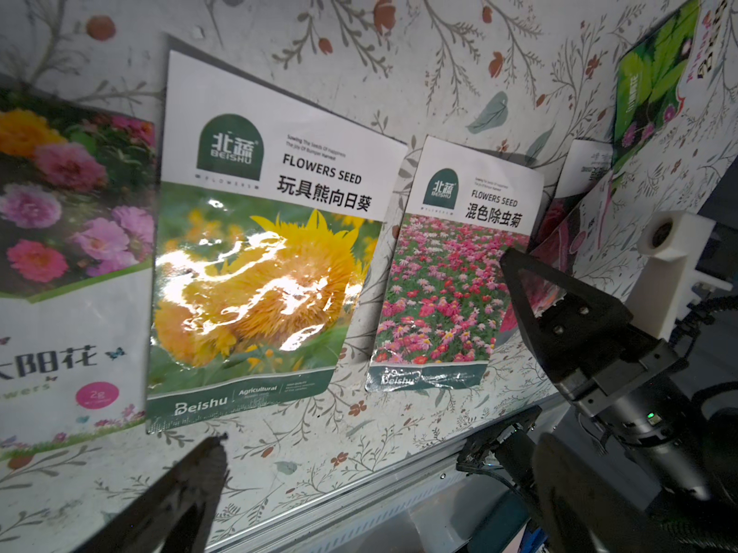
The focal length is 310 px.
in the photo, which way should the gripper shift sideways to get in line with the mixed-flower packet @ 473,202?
Right.
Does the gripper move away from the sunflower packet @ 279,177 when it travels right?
Yes.
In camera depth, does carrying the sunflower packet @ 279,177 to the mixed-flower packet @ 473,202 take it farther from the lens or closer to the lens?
Farther.
